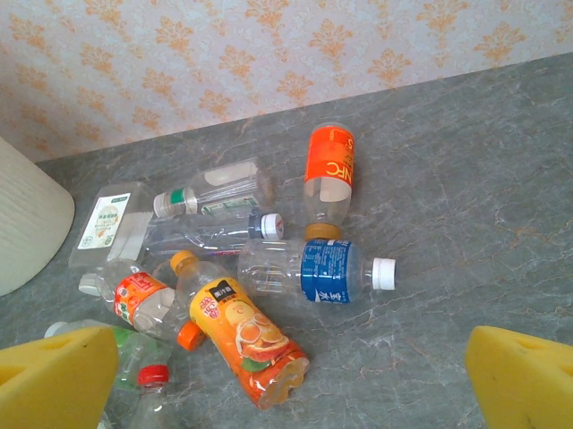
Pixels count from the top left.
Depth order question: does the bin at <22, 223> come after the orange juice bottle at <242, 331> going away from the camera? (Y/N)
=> Y.
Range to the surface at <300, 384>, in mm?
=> 343 mm.
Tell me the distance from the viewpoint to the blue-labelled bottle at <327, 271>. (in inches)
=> 13.1 in.
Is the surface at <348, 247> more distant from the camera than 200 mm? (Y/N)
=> Y.
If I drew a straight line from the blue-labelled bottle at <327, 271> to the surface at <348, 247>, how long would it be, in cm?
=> 3.3 cm.
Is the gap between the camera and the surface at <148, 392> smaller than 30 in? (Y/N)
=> Y.
